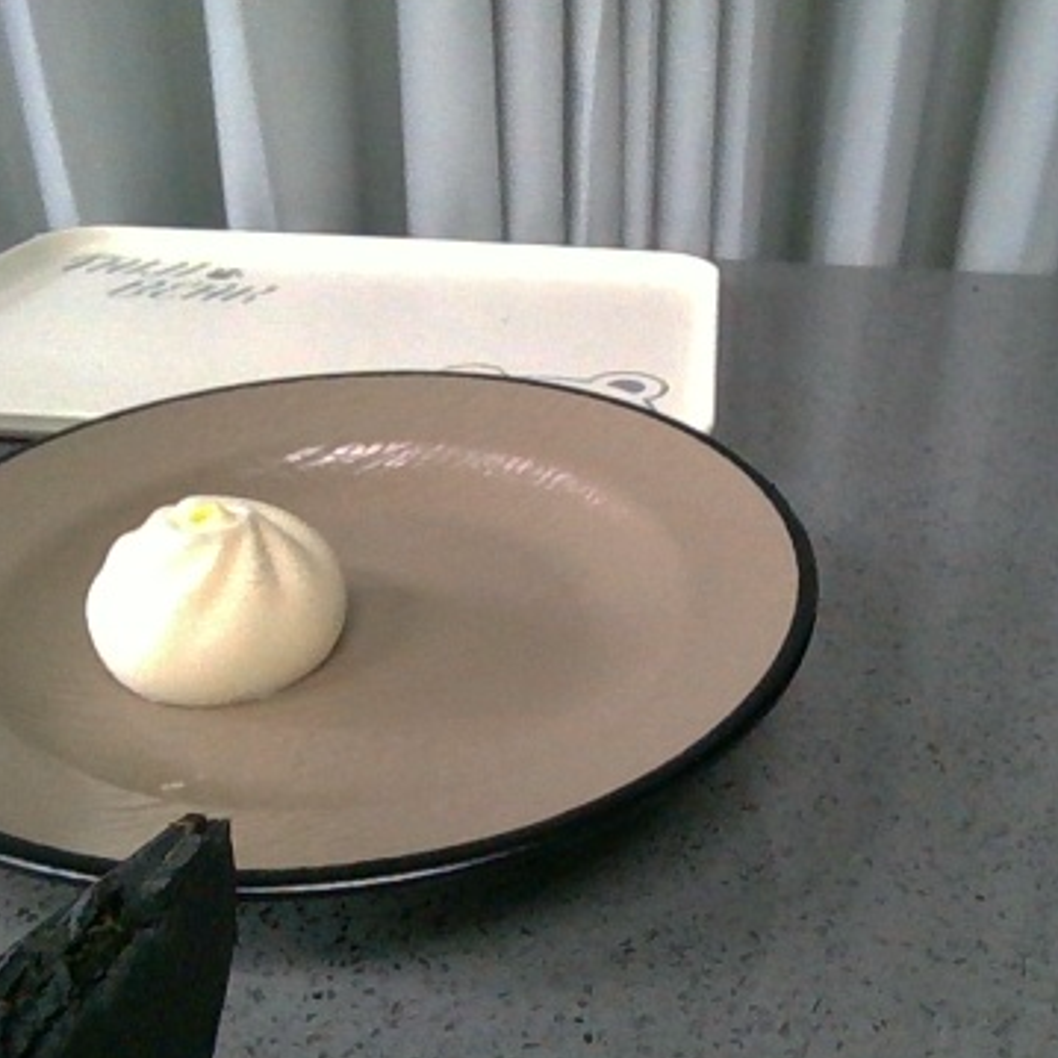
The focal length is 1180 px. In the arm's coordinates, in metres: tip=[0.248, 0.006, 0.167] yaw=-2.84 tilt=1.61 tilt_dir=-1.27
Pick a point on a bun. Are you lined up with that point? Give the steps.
Bun: pixel (213, 602)
Going straight down, the gripper lands: below the image
Offset right in the image ≈ -0.091 m
Offset up in the image ≈ 0.144 m
Image right, in the arm's axes = (cos(yaw), sin(yaw)) = (cos(-2.84), sin(-2.84)) = (-0.955, -0.297)
Image up, in the arm's axes = (-sin(yaw), cos(yaw)) = (0.297, -0.955)
Move = offset right × image right + offset up × image up = -0.091 × (-0.955, -0.297) + 0.144 × (0.297, -0.955) = (0.130, -0.110) m
New position = tip + move = (0.248, 0.006) + (0.130, -0.110) = (0.378, -0.104) m
Distance to move = √(0.130² + (-0.110)²) = 0.170 m
Lined up (within 0.02 m)? 0.170 ≥ 0.02, so no
